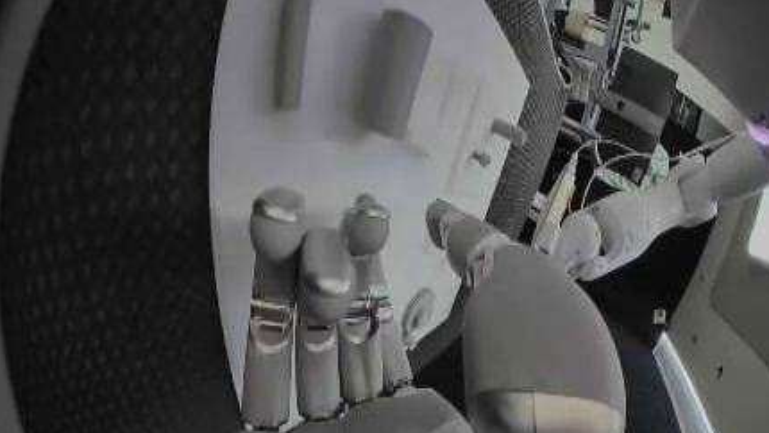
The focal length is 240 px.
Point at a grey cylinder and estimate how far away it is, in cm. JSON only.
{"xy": [403, 40], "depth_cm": 11.0}
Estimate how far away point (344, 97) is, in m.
0.130
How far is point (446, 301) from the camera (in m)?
0.433
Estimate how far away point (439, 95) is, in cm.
18.8
